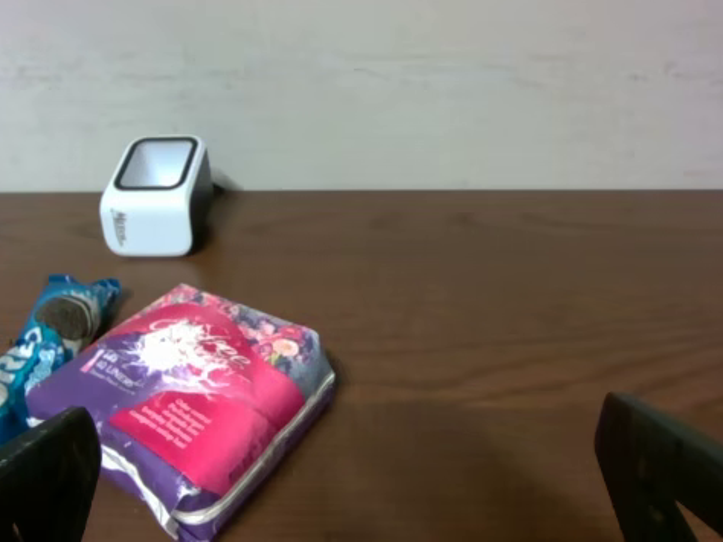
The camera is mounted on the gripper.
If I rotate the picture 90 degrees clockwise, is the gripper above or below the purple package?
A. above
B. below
B.

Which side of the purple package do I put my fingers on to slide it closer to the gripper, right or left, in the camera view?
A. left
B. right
A.

